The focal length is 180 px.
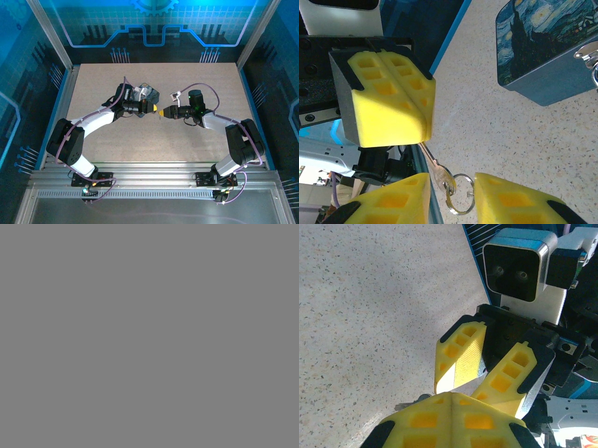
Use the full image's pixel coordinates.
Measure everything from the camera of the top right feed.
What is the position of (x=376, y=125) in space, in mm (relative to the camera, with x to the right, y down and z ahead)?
(-37, 6, 92)

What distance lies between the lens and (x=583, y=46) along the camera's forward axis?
0.459ft

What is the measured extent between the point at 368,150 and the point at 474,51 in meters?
0.356

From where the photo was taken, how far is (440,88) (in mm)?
544

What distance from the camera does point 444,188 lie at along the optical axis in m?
0.096

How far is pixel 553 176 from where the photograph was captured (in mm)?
194

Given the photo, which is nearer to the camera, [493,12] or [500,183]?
[500,183]

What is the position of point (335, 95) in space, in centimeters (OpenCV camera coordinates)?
(-8.2, -1.4, 13.1)

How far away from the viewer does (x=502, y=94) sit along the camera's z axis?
0.307m

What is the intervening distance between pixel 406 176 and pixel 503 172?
312 millimetres

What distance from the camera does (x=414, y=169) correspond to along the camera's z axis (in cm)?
50.6

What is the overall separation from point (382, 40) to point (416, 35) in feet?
1.921

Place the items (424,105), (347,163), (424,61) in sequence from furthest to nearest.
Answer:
(424,61), (347,163), (424,105)

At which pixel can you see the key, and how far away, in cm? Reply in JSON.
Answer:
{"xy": [437, 174], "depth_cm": 9.8}

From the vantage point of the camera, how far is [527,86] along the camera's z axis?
194mm

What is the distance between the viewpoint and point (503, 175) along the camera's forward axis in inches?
9.82

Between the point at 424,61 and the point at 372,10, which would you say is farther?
the point at 424,61

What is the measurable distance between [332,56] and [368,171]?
38.8cm
